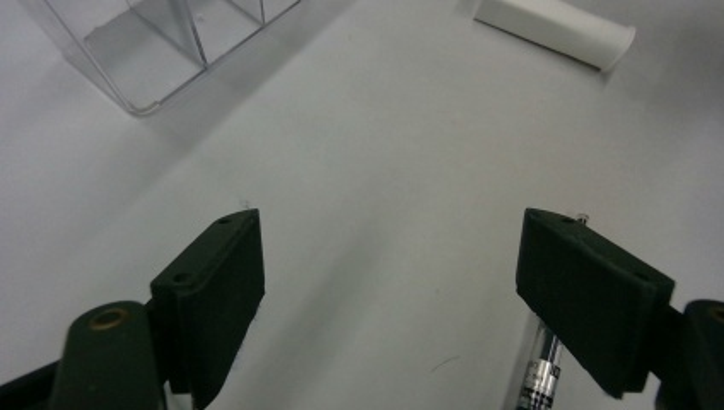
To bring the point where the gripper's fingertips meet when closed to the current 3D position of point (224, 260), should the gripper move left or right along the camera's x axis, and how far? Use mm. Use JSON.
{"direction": "left", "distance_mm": 37}

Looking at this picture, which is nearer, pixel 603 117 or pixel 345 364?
pixel 345 364

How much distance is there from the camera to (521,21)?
0.223 m

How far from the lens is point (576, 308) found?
0.259 ft

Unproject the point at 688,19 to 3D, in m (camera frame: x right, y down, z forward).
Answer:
(0.235, -0.134, 0.265)

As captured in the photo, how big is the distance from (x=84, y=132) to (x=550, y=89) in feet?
0.827

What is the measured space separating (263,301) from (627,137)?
0.734 feet

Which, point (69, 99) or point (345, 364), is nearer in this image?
point (345, 364)

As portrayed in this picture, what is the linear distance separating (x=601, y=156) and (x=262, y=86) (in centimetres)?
19.4

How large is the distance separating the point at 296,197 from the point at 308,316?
5.5 cm

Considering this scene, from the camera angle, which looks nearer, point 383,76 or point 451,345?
point 451,345

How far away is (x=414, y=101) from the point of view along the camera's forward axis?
0.206 m

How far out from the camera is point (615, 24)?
0.706 feet

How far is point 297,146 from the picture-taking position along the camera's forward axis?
18.6cm

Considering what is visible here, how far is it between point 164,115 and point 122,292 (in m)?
0.086

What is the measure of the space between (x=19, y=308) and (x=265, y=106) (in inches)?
5.21

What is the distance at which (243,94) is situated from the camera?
192mm

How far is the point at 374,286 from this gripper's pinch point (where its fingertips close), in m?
0.060

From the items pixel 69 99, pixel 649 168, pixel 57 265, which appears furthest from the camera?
pixel 649 168

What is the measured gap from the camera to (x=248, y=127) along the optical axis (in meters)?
0.185

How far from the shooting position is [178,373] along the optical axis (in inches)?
2.63

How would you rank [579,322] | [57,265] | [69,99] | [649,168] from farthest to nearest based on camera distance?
[649,168], [69,99], [57,265], [579,322]

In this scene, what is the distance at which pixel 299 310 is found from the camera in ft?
0.517

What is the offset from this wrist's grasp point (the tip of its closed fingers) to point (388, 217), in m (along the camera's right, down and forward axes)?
(0.003, -0.002, 0.065)

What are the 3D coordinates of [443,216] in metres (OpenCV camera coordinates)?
(0.040, 0.005, 0.183)

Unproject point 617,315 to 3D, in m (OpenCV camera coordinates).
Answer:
(0.048, 0.021, 0.069)

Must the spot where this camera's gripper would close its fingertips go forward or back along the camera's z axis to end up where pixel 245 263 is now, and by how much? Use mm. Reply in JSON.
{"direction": "back", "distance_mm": 29}
